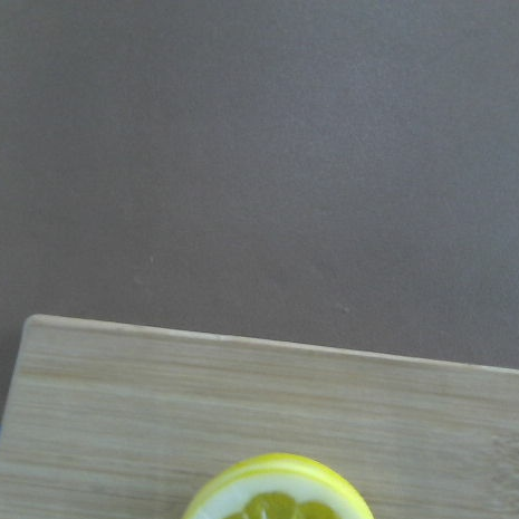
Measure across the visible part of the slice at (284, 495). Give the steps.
Actual span ≈ 4.1 cm
Endpoints: (196, 495), (359, 495)
Apparent span = 359 - 196 = 163 px
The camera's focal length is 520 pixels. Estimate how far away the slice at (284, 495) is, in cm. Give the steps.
Depth = focal length · actual span / apparent span = 520 · 4.1 / 163 = 13.1 cm
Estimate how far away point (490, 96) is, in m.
0.209
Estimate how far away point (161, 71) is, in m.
0.213
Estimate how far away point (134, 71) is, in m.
0.213
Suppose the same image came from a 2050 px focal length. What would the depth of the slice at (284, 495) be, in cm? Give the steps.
Depth = focal length · actual span / apparent span = 2050 · 4.1 / 163 = 51.6 cm
